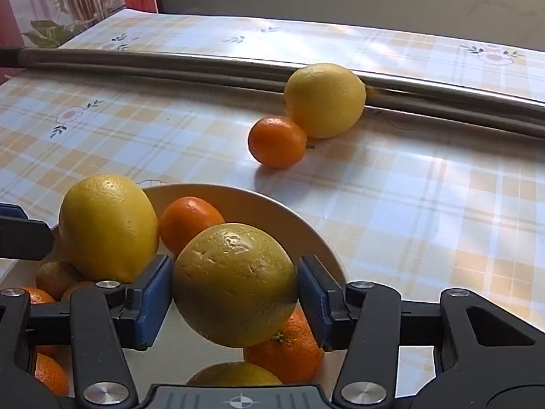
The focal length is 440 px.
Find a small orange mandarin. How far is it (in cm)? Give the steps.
Location: (277, 140)
Edges: (248, 140), (306, 145)
Size in the image = sqrt((306 - 248)**2 + (145 - 140)**2) = 58 px
Actual size ~ 4.0 cm
Depth = focal length * actual size / size in the image = 440 * 4.0 / 58 = 30.3 cm
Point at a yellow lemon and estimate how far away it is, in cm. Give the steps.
Location: (325, 98)
Edges: (298, 70), (351, 126)
Size in the image = sqrt((351 - 298)**2 + (126 - 70)**2) = 77 px
Actual size ~ 5.6 cm
Depth = focal length * actual size / size in the image = 440 * 5.6 / 77 = 32.0 cm
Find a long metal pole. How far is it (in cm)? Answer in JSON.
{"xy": [508, 114], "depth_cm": 28.3}
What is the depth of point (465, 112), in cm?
30.1
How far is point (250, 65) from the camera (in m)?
0.390
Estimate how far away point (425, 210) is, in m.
0.254
